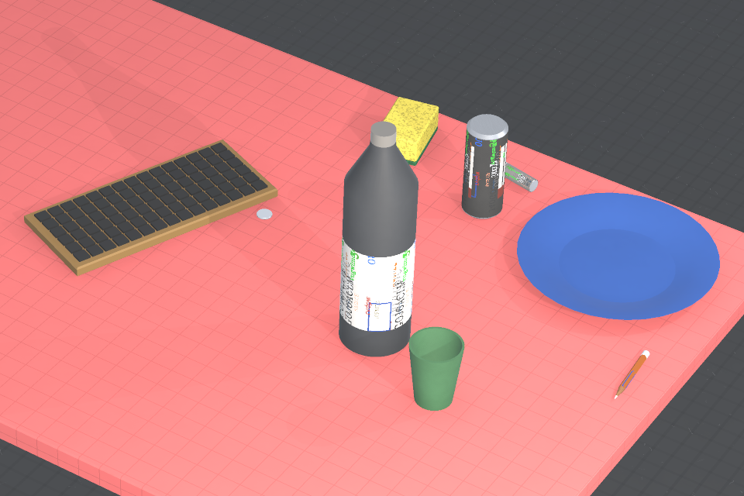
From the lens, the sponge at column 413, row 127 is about 13 ft away.
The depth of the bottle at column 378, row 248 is 12 ft.
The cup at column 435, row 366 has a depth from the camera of 12 ft.
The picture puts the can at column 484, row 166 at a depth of 13 ft.
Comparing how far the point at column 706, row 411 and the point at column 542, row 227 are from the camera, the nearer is the point at column 542, row 227.
